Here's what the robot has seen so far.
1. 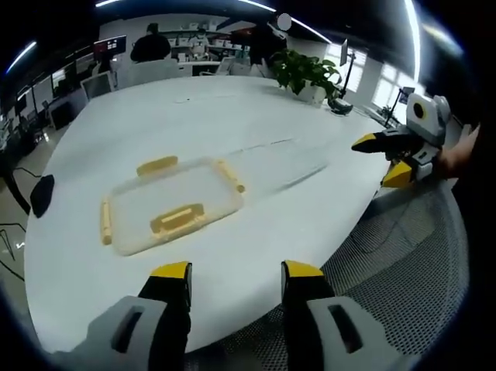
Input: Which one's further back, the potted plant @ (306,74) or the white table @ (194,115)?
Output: Probably the potted plant.
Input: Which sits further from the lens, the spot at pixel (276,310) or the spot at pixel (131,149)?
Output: Farther: the spot at pixel (131,149)
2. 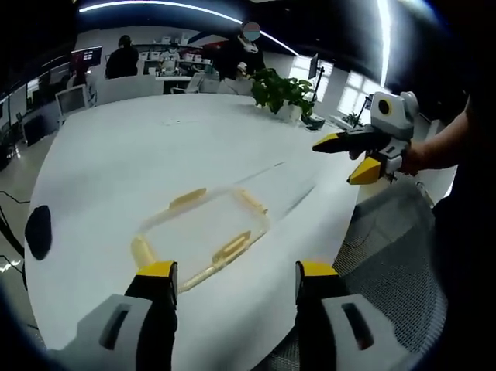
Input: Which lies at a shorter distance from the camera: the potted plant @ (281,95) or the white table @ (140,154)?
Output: The white table sits closer.
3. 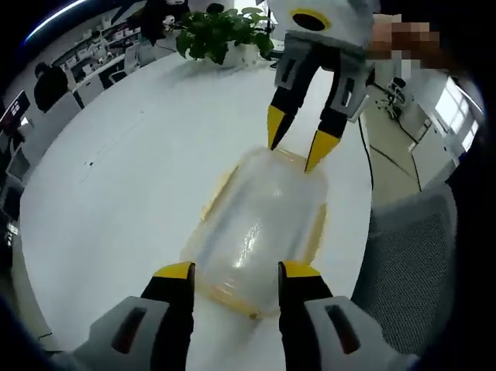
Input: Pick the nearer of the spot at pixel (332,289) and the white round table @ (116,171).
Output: The spot at pixel (332,289), I think.
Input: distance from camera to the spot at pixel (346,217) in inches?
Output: It's roughly 9.0 inches from the lens.
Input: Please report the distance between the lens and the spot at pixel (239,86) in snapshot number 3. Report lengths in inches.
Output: It's roughly 17.0 inches from the lens.
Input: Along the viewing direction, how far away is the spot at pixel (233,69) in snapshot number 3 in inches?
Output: Estimated at 20.3 inches.
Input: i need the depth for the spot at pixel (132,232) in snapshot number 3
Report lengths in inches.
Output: I'd estimate 8.1 inches.
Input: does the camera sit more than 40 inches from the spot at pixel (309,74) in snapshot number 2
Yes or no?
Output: yes
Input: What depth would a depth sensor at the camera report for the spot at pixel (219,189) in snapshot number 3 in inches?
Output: Looks like 9.8 inches.
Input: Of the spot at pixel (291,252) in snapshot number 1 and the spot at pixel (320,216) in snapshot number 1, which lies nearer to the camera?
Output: the spot at pixel (291,252) in snapshot number 1
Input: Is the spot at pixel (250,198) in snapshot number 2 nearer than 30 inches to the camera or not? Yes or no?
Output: yes
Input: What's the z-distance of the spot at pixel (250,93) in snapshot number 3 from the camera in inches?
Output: Depth: 16.0 inches.
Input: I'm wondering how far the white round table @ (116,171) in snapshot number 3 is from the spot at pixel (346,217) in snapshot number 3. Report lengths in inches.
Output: Somewhere around 17.3 inches.
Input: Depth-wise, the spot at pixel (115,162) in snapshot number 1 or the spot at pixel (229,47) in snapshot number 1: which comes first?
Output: The spot at pixel (115,162) in snapshot number 1 sits closer.
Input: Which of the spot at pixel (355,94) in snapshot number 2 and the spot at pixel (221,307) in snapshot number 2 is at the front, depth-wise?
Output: The spot at pixel (221,307) in snapshot number 2 is the nearer one.
